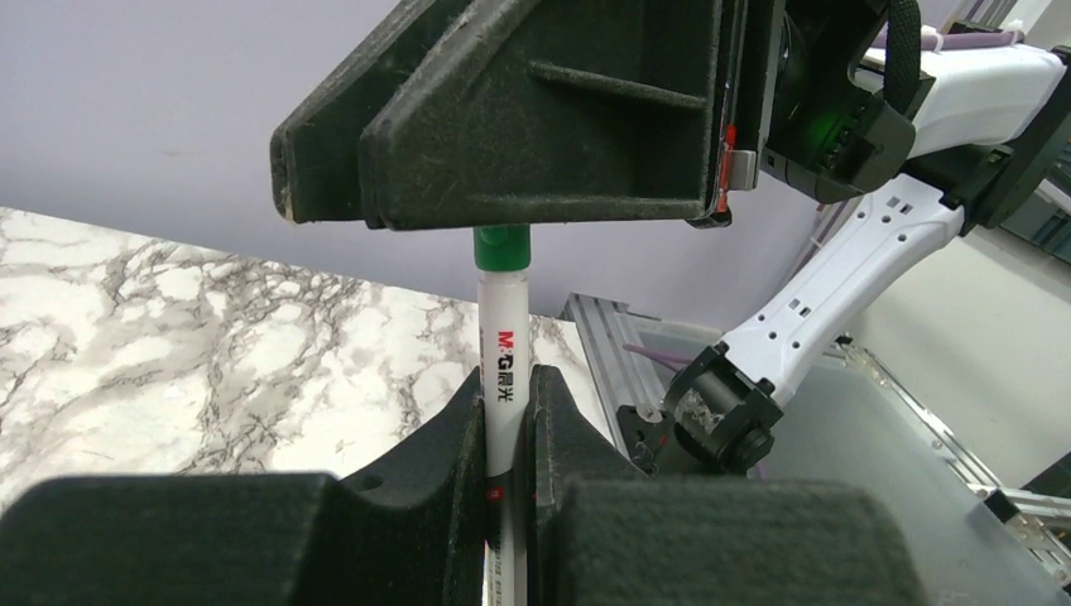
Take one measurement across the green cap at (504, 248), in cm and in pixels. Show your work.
Real size ≈ 1.0 cm
Opposite edges: (474, 250), (530, 247)
Apparent size = √((530 - 474)² + (250 - 247)²) = 56 px
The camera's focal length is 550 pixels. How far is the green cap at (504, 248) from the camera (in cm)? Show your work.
Depth = focal length × real size / apparent size = 550 × 1.0 / 56 = 9.8 cm
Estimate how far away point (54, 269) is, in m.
0.487
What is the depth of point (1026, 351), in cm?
186.3
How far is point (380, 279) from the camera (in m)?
0.677
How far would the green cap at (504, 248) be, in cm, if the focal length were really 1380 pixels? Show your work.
Depth = focal length × real size / apparent size = 1380 × 1.0 / 56 = 24.6 cm
